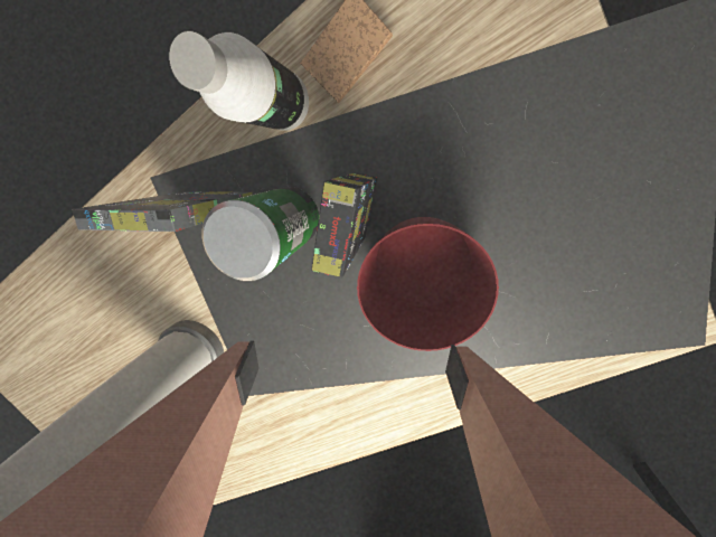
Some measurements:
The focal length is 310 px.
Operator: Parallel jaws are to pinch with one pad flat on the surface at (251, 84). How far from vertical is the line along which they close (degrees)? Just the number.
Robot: 62
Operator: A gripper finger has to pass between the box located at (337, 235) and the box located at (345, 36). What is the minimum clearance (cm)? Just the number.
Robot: 7
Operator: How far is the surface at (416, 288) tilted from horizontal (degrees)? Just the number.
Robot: 0
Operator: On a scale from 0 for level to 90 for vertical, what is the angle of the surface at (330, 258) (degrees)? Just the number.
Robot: 0
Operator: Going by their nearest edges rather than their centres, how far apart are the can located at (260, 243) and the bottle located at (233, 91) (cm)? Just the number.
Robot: 6
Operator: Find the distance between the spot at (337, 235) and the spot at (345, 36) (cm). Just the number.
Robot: 20
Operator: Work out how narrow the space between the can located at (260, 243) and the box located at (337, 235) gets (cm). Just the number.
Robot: 3
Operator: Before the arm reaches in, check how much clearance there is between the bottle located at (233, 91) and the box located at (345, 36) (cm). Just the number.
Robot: 1
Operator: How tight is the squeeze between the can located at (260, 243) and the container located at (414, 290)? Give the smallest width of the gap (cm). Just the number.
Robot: 6
